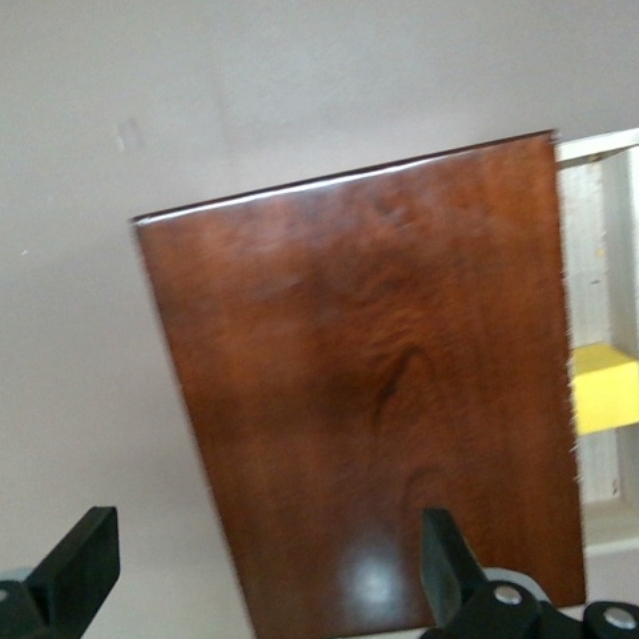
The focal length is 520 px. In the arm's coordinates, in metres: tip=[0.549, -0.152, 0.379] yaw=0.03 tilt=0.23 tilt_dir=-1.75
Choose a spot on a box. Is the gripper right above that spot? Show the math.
Box: at (381, 388)
Spot straight below the gripper: (299, 338)
Offset right in the image: about 0.053 m
Offset up in the image: about -0.034 m
Image right, in the arm's axes = (cos(yaw), sin(yaw)) = (cos(0.03), sin(0.03)) = (1.000, 0.030)
Image up, in the arm's axes = (-sin(yaw), cos(yaw)) = (-0.030, 1.000)
Move = offset right * image right + offset up * image up = 0.053 * (1.000, 0.030) + (-0.034) * (-0.030, 1.000) = (0.054, -0.032) m
New position = tip + move = (0.549, -0.152) + (0.054, -0.032) = (0.603, -0.184) m
Distance to move = sqrt(0.054^2 + (-0.032)^2) = 0.063 m
Lined up (within 0.02 m)? 0.063 >= 0.02, so no
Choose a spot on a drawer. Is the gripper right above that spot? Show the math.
Drawer: at (621, 268)
Spot straight below the gripper: (299, 338)
Offset right in the image: about 0.235 m
Offset up in the image: about 0.029 m
Image right, in the arm's axes = (cos(yaw), sin(yaw)) = (cos(0.03), sin(0.03)) = (1.000, 0.030)
Image up, in the arm's axes = (-sin(yaw), cos(yaw)) = (-0.030, 1.000)
Move = offset right * image right + offset up * image up = 0.235 * (1.000, 0.030) + 0.029 * (-0.030, 1.000) = (0.234, 0.036) m
New position = tip + move = (0.549, -0.152) + (0.234, 0.036) = (0.783, -0.116) m
Distance to move = sqrt(0.234^2 + 0.036^2) = 0.237 m
Lined up (within 0.02 m)? 0.237 >= 0.02, so no
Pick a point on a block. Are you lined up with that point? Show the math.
Block: at (607, 390)
Spot straight below the gripper: (299, 338)
Offset right in the image: about 0.224 m
Offset up in the image: about -0.058 m
Image right, in the arm's axes = (cos(yaw), sin(yaw)) = (cos(0.03), sin(0.03)) = (1.000, 0.030)
Image up, in the arm's axes = (-sin(yaw), cos(yaw)) = (-0.030, 1.000)
Move = offset right * image right + offset up * image up = 0.224 * (1.000, 0.030) + (-0.058) * (-0.030, 1.000) = (0.226, -0.051) m
New position = tip + move = (0.549, -0.152) + (0.226, -0.051) = (0.775, -0.203) m
Distance to move = sqrt(0.226^2 + (-0.051)^2) = 0.232 m
Lined up (within 0.02 m)? 0.232 >= 0.02, so no
